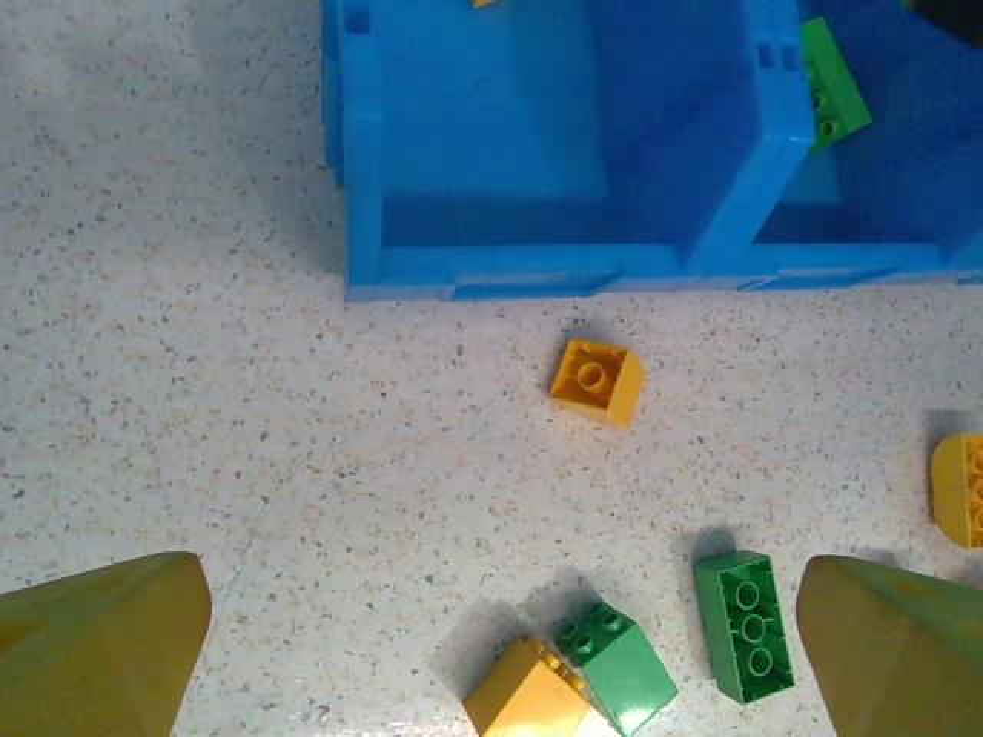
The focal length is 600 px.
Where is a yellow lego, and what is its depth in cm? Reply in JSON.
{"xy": [599, 383], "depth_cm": 27.7}
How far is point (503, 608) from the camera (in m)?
0.276
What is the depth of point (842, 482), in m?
0.336
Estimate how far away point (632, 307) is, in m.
0.311
